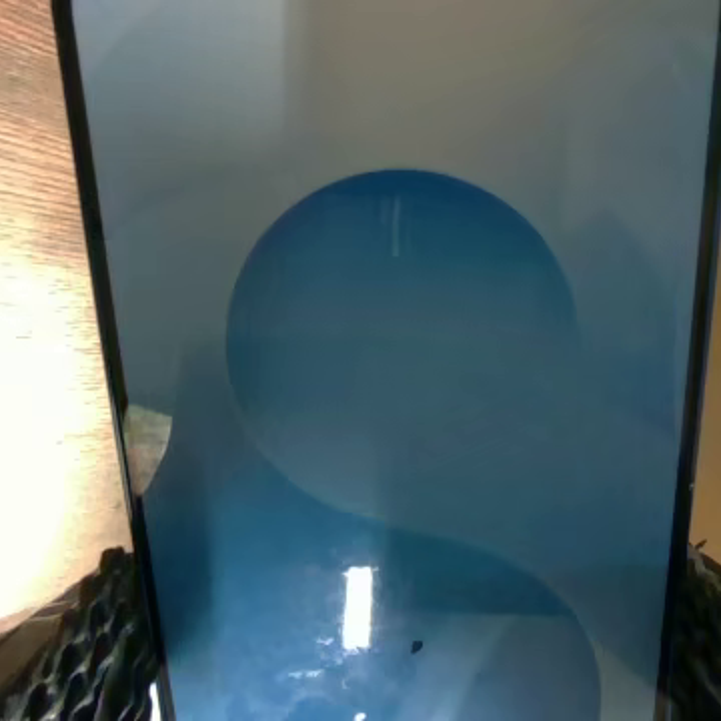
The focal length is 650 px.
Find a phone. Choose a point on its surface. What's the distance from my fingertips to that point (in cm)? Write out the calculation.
Where the fingertips would meet: at (411, 591), depth ~ 9.5 cm
Phone: at (401, 181), depth ~ 8.4 cm
Forward = object depth - fingertip depth = 8.4 - 9.5 = -1.1 cm
Right of the fingertips ~ -0.1 cm
Down from the fingertips ~ -5.7 cm
Total distance = sqrt(forward**2 + right**2 + down**2) = sqrt((-1.1)**2 + (-0.1)**2 + (-5.7)**2) = 5.8 cm
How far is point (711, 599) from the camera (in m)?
0.080
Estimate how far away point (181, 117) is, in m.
0.080
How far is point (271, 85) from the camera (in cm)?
8.0
